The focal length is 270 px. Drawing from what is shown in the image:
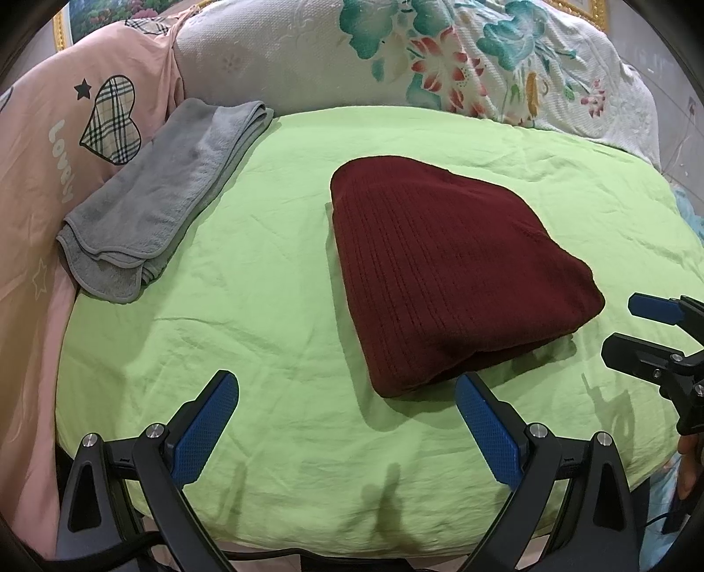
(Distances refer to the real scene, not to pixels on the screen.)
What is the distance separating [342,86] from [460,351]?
1.933ft

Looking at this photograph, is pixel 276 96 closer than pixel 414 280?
No

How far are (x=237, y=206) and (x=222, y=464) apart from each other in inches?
13.56

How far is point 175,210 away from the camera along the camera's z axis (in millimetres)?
328

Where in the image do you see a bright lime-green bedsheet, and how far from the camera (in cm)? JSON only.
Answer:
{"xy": [273, 281], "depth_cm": 28.7}

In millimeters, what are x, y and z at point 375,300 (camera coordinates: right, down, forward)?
(20, 1, 196)

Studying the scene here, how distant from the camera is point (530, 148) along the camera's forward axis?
40.6cm

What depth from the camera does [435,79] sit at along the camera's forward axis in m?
0.431

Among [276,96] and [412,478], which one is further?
[276,96]

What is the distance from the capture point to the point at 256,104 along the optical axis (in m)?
0.443

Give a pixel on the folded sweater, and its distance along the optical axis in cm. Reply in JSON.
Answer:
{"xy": [445, 273], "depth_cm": 18.8}

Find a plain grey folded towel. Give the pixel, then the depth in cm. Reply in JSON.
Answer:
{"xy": [162, 198], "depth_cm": 34.1}

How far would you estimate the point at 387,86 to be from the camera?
46.0 cm

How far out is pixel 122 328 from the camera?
25.8cm

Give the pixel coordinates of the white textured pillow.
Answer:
(307, 57)

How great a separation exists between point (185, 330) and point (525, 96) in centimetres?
79.7

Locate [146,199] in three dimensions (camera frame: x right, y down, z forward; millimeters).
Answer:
(-336, -166, 343)

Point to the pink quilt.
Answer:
(39, 145)

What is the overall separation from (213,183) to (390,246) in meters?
0.345

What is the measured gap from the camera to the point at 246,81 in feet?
1.457

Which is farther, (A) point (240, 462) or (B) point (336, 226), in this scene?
(B) point (336, 226)

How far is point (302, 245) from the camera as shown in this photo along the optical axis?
0.315 meters
